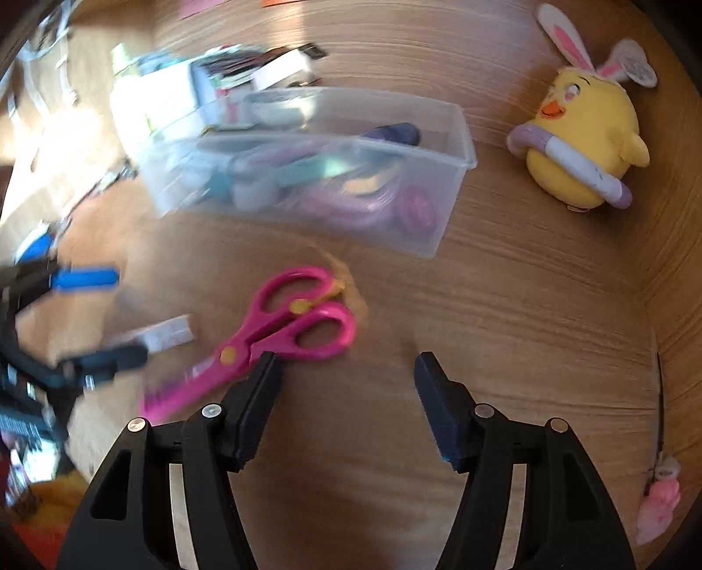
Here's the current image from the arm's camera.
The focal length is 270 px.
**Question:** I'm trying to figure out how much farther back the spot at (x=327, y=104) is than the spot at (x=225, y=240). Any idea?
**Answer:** 2.1 inches

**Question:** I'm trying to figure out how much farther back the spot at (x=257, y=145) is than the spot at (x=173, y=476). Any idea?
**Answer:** 2.0 inches

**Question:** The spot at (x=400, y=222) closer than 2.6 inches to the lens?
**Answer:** nope

